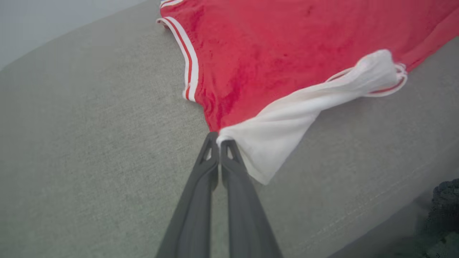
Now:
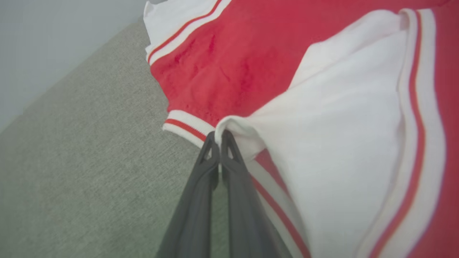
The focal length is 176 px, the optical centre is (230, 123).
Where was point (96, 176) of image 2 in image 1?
[116, 48]
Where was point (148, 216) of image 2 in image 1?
[138, 61]
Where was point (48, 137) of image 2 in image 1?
[90, 36]
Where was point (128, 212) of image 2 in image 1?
[129, 60]
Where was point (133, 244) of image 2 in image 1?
[128, 69]
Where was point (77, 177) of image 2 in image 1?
[105, 49]
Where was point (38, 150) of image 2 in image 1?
[81, 41]
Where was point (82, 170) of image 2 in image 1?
[109, 47]
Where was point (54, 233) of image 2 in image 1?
[85, 68]
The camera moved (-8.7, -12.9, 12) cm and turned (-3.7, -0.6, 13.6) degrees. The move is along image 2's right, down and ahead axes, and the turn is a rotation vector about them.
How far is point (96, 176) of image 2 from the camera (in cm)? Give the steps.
Match in image 1: (116, 48)
Lens distortion: small
Corrected for the turn = (116, 48) rotated by (3.7, 0.6, -13.6) degrees = (100, 65)
Parallax in y = 65 − 176 = -111 px
Pixels from centre = 65 − 123 = -58 px
Depth = (focal length × move down − pixels from centre × move ahead) ÷ parallax = (176 × (-12.9) − (-58) × 12) ÷ (-111) = (-2270.4 − (-696)) ÷ (-111) = -1574.4 ÷ (-111) = 14.2 cm
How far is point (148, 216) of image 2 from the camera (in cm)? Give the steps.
Match in image 1: (138, 61)
Lens distortion: small
Corrected for the turn = (138, 61) rotated by (3.7, 0.6, -13.6) degrees = (125, 72)
Parallax in y = 72 − 216 = -144 px
Pixels from centre = 72 − 123 = -51 px
Depth = (focal length × move down − pixels from centre × move ahead) ÷ parallax = (176 × (-12.9) − (-51) × 12) ÷ (-144) = (-2270.4 − (-612)) ÷ (-144) = -1658.4 ÷ (-144) = 11.5 cm
